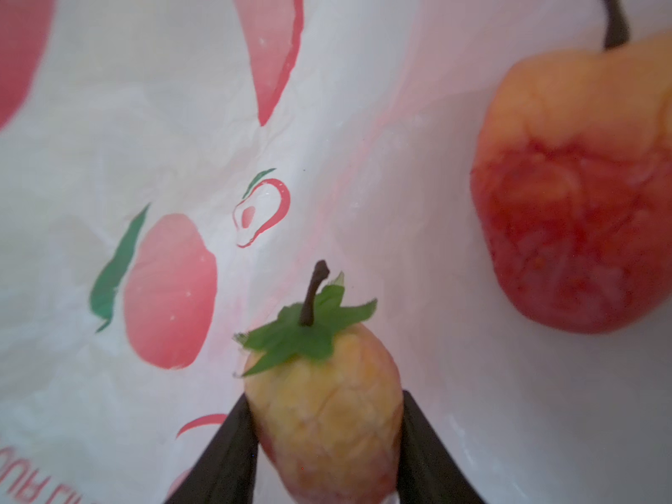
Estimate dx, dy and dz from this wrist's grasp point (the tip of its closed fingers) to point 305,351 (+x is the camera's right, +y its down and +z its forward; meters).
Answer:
(-0.004, -0.023, -0.020)

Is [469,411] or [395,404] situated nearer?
[395,404]

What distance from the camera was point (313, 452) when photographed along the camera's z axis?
2.73 inches

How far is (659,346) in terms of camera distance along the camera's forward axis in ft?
0.268

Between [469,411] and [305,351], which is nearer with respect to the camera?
[305,351]

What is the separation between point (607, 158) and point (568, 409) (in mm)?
74

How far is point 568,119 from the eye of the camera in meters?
0.077

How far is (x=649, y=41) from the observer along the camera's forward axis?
2.80 inches

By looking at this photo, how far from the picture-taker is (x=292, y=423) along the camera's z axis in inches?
2.78

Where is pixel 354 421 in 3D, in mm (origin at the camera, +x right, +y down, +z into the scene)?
(4, 38, 70)

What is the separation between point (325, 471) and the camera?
0.070 metres

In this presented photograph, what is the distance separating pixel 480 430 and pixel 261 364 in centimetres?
9.2

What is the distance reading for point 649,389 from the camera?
0.084 meters

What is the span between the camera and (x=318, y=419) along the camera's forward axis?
0.069 meters

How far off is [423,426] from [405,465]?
0.011m

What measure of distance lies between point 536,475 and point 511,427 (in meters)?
0.014

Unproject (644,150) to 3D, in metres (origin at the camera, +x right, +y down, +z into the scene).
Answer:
(0.072, -0.022, 0.067)

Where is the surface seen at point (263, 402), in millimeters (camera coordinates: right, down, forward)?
(-19, 37, 75)

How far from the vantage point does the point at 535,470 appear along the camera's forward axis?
0.332ft

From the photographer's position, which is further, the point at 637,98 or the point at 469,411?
the point at 469,411

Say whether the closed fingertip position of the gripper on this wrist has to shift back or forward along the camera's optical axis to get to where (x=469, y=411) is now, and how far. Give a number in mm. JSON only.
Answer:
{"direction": "forward", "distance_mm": 21}

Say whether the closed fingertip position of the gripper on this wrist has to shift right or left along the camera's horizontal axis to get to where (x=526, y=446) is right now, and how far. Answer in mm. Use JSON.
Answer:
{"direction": "right", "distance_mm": 71}

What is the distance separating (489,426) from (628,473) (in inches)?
1.44

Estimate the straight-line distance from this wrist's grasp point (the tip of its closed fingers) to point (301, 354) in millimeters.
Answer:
31
